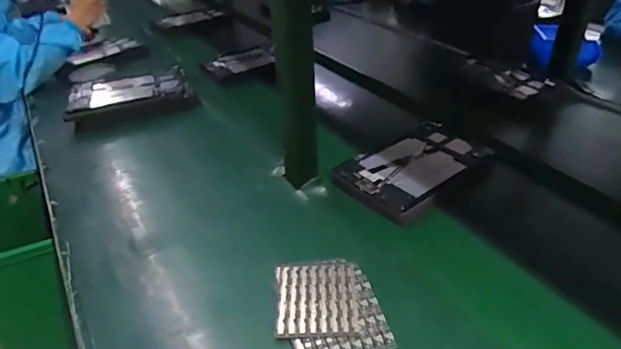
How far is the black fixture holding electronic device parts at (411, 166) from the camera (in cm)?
73.3
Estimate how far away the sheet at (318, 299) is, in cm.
53.7
